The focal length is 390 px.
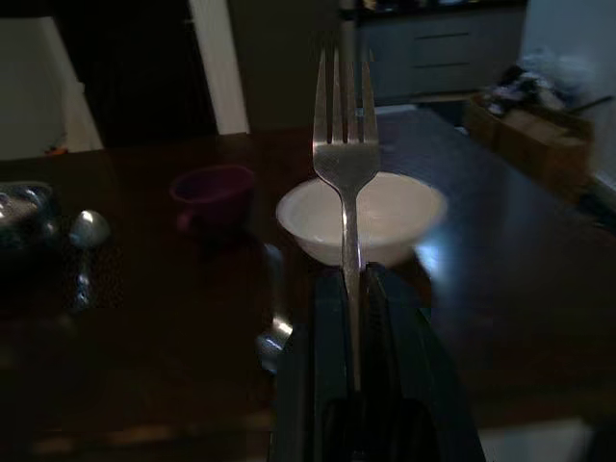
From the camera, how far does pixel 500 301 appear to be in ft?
1.020

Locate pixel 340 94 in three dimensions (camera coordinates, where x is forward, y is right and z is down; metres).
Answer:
(0.137, 0.012, -0.046)

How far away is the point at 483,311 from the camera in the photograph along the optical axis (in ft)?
0.996

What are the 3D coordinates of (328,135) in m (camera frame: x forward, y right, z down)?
(0.133, 0.007, -0.031)

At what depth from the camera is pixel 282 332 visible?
0.985 ft

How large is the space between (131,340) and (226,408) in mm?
119

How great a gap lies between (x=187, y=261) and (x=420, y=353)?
1.258 ft

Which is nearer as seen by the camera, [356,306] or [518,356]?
[356,306]

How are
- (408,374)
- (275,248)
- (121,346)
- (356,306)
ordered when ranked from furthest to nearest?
1. (275,248)
2. (121,346)
3. (356,306)
4. (408,374)

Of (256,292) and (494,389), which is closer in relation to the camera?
(494,389)

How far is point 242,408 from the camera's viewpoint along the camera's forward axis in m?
0.254

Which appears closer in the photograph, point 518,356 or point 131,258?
point 518,356

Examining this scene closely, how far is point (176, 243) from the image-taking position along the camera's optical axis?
0.462 m

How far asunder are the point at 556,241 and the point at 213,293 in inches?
12.97

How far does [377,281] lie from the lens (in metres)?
0.087

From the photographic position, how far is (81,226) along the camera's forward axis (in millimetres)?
483

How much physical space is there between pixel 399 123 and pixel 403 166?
0.793 ft

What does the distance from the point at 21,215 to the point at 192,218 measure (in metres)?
0.179

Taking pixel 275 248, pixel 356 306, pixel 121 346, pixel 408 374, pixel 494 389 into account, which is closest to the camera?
pixel 408 374

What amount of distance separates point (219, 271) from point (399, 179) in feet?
0.705

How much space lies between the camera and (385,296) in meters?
0.082

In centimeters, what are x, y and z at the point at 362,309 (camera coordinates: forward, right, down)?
(9.4, 1.3, 2.0)

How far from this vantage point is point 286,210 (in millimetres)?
407
